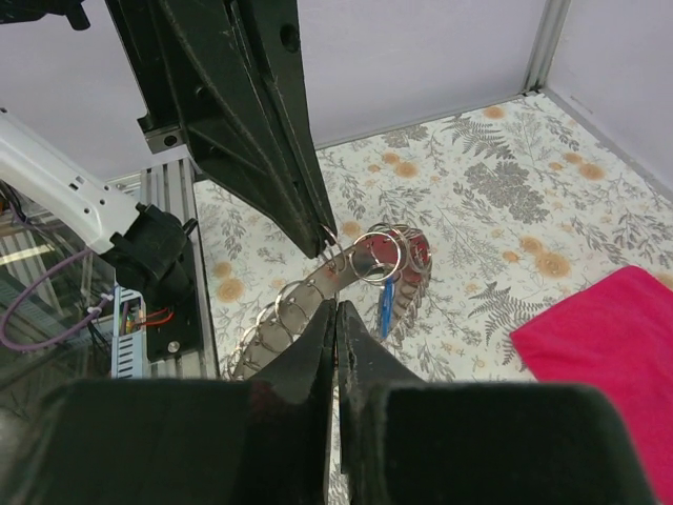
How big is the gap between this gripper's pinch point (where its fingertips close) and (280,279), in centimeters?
44.5

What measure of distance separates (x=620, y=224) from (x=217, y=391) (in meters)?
0.710

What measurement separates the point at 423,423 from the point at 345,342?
0.073m

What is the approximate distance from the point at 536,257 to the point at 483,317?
0.131 metres

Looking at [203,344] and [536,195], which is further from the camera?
[536,195]

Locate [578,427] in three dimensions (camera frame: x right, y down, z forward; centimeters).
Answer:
(1.8, 1.3, 3.1)

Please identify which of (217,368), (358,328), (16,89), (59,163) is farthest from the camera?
(16,89)

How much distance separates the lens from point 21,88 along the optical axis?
60.7 centimetres

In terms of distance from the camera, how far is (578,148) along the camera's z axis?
709 millimetres

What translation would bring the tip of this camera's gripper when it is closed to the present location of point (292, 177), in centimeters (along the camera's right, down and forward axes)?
(-1.7, -4.9, 0.9)

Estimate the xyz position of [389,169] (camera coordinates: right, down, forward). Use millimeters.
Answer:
(85, -151, 711)

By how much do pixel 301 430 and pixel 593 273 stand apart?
61.4cm

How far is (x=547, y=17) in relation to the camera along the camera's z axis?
2.484 ft

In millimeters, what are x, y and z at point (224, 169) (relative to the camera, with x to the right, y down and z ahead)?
(-54, -41, 193)

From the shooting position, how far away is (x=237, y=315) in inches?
21.84

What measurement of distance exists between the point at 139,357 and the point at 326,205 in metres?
0.468

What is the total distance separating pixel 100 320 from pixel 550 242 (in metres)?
0.647

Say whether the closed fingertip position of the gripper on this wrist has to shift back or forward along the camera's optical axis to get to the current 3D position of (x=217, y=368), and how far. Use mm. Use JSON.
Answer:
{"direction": "forward", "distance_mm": 362}

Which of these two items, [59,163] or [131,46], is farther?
[59,163]

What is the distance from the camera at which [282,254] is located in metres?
0.614

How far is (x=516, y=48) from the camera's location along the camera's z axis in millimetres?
804

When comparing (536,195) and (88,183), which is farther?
(536,195)

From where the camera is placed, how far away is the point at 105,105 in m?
0.663

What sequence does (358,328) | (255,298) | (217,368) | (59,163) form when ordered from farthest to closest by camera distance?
(255,298) > (217,368) > (59,163) > (358,328)

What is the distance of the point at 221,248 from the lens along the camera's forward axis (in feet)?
2.061

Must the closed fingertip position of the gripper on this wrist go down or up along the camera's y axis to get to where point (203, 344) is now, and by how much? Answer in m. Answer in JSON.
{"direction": "down", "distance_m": 0.094}

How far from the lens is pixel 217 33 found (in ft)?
0.455
